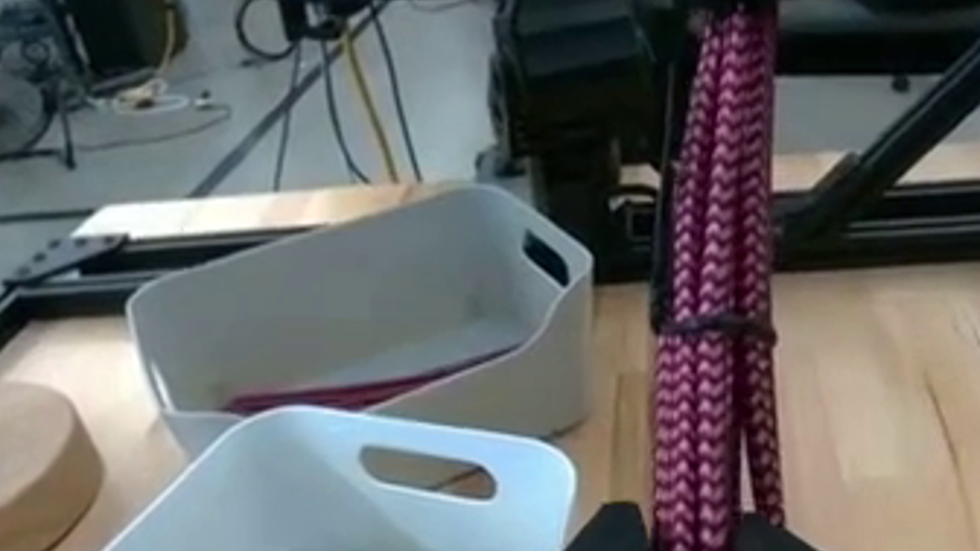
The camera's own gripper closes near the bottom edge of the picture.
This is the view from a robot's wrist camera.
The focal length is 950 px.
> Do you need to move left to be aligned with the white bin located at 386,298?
yes
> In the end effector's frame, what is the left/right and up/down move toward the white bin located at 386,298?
Go 13.5 cm left and 7.6 cm down.
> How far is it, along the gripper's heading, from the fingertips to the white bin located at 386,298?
Looks like 40.4 cm.
